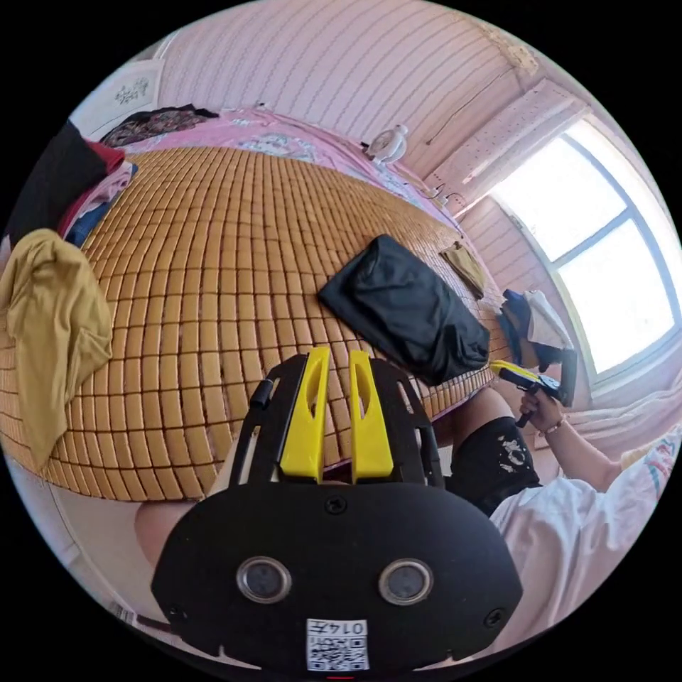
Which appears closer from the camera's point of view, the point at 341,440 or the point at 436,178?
the point at 341,440

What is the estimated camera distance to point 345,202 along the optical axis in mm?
470

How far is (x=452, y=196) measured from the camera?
4.291 ft

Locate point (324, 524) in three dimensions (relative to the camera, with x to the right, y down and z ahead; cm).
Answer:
(-0.5, 4.6, 4.1)

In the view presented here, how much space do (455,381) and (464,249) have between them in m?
0.734

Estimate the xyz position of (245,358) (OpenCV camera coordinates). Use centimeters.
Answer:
(-11.3, 1.1, 21.4)

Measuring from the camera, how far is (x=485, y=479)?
28.7cm

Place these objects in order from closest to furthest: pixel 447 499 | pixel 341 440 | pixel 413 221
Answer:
pixel 447 499 → pixel 341 440 → pixel 413 221

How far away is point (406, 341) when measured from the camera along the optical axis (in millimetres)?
349

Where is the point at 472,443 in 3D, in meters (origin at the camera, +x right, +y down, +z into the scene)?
(0.306, 0.226, 0.386)

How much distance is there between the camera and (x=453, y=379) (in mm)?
388

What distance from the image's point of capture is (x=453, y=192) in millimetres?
1335

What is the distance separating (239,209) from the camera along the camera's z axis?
28.9 centimetres

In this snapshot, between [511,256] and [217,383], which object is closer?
[217,383]

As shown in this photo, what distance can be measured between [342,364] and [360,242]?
29.8 cm

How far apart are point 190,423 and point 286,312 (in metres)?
0.179

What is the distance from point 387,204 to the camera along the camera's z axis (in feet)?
2.000

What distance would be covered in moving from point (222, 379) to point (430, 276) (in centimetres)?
51.6

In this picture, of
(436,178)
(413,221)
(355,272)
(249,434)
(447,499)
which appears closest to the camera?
(447,499)

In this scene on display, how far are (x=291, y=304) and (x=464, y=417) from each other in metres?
0.509

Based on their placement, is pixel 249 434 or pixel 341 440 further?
pixel 341 440

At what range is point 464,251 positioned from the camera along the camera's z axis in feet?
2.513

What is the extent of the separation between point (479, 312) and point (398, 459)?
74.0 cm
